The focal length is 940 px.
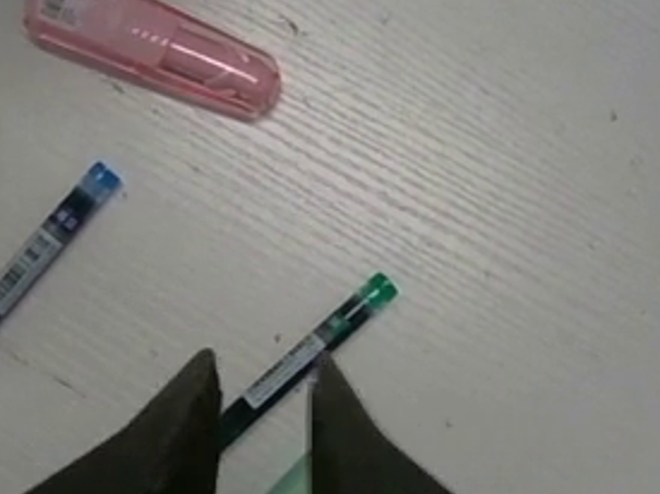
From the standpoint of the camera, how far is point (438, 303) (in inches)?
12.05

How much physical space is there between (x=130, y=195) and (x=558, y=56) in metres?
0.149

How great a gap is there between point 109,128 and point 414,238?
0.349 ft

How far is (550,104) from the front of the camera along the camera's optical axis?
0.314 meters

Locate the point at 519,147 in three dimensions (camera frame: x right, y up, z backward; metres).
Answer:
(0.062, 0.033, -0.312)

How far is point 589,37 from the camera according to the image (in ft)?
1.040

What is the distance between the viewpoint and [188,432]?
109mm

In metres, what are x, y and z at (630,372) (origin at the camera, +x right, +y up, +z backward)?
(0.097, -0.041, -0.306)

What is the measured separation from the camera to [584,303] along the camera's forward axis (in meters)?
0.308

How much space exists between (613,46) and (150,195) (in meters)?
0.161

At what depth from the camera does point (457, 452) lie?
0.301 metres

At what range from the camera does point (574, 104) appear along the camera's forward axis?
315 mm

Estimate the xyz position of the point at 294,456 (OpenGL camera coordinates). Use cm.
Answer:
(-1.2, -6.7, -29.9)

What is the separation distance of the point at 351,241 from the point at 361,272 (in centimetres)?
1.1

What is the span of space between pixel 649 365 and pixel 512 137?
0.086m

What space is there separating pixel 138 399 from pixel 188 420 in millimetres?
194

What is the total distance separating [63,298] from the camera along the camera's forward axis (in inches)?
11.91

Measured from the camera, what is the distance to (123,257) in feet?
0.999
